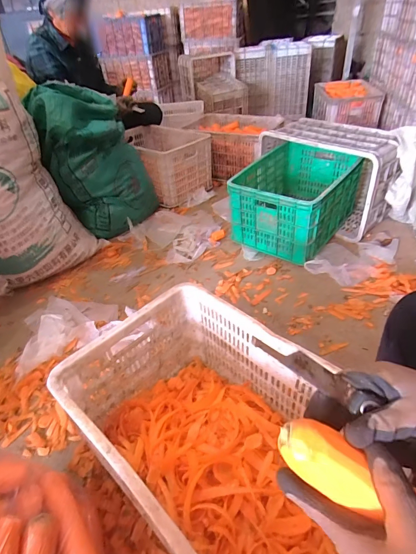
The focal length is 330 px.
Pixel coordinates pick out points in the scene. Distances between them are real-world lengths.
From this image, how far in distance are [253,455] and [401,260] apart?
2.979 feet

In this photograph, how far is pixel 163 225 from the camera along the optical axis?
56.72 inches

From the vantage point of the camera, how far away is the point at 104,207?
4.381 ft

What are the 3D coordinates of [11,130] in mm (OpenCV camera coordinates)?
(-599, -449, 1008)

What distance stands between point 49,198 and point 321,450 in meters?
1.201

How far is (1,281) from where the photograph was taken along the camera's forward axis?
1140 mm

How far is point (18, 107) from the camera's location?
1059mm

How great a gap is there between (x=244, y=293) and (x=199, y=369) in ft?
1.054

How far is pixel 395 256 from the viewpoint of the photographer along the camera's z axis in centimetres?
120.9

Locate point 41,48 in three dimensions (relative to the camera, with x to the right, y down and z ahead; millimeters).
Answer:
(-750, -1030, 1482)

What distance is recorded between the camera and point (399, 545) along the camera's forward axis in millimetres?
243

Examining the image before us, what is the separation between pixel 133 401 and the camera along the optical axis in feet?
2.519

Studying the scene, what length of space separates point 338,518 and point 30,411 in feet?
2.642

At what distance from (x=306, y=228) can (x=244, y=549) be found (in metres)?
0.865

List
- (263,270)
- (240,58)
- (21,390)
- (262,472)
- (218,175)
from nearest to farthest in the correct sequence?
(262,472)
(21,390)
(263,270)
(218,175)
(240,58)

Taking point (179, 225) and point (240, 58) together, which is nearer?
point (179, 225)

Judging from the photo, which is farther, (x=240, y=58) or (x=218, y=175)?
(x=240, y=58)

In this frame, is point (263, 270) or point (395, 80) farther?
point (395, 80)

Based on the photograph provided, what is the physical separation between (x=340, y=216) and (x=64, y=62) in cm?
144.6

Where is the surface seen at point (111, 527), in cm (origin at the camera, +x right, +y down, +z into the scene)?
(-18.7, 48.8, 64.9)

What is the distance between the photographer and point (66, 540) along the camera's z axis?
20.14 inches

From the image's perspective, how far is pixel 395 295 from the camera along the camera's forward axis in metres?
1.033

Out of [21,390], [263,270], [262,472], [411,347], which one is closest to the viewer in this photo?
[411,347]
